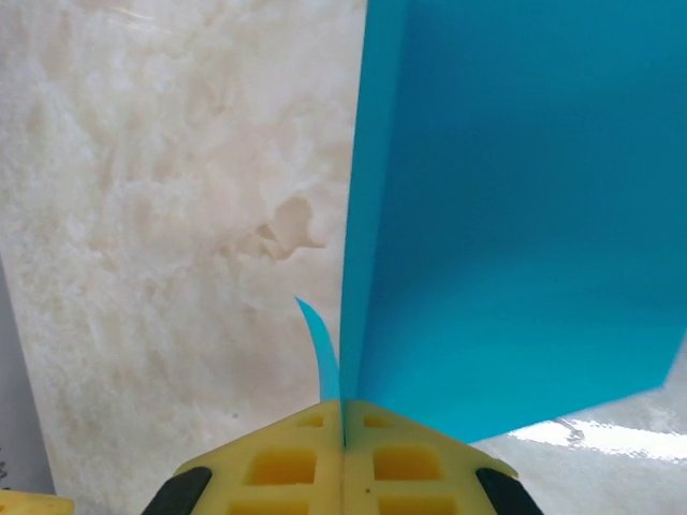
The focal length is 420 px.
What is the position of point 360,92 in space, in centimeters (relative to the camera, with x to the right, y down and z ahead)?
(0.6, -6.6, 16.5)

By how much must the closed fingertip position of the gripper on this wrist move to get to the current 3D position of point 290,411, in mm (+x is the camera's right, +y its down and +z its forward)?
(-29, 44, 131)

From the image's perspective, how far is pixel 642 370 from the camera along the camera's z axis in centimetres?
12.5

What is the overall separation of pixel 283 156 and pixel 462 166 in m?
0.09

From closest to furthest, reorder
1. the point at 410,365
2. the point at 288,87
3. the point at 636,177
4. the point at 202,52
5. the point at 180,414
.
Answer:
the point at 636,177 < the point at 410,365 < the point at 288,87 < the point at 202,52 < the point at 180,414

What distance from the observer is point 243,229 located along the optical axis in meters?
0.23

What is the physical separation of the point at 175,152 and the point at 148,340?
0.14 m

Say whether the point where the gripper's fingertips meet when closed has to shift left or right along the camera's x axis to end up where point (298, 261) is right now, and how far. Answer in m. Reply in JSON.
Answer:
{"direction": "left", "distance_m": 0.022}

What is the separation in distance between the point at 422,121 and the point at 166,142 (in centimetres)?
17.3

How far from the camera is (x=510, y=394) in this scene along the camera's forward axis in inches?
5.83

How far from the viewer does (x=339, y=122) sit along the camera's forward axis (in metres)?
0.18

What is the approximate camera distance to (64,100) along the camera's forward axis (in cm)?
33.2

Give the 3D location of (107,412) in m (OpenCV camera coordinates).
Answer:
(-0.212, 0.135, 0.376)

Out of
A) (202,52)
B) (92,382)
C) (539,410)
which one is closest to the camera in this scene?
(539,410)

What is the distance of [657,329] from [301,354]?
0.15 m

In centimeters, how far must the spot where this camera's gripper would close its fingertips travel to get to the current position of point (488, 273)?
7.8

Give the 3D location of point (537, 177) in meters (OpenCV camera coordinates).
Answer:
(0.061, -0.027, 0.132)

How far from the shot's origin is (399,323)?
0.546 feet

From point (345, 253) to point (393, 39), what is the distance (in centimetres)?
8.6

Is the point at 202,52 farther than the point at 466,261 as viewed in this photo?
Yes

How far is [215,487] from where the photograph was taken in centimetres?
5.9

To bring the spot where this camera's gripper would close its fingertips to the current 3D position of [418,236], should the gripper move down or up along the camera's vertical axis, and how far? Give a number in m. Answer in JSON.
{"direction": "up", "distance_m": 0.045}

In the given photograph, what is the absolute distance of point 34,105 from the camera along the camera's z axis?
37.0cm

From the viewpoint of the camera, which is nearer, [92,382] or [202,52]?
[202,52]

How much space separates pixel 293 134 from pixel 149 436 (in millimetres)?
274

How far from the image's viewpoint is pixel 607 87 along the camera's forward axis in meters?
0.12
